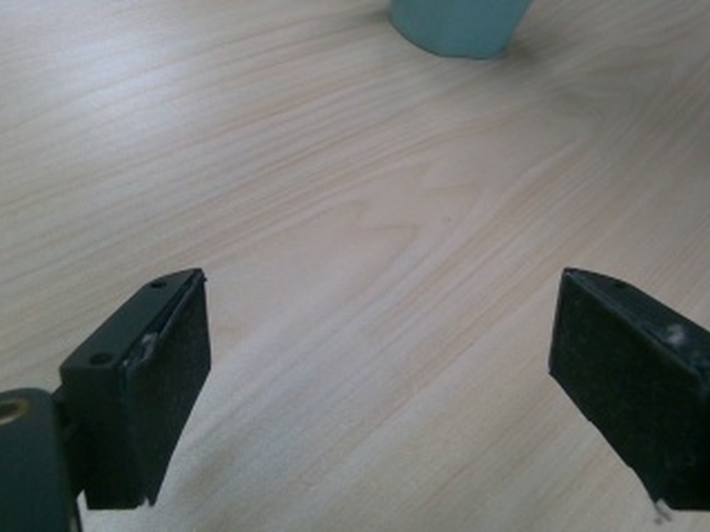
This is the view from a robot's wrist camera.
depth reading for point (265,247) ... 6.9 inches
nearer of point (680,373) and point (680,100) ... Point (680,373)
point (475,258) depth estimate ... 7.5 inches
point (349,251) depth (from camera) ... 7.1 inches
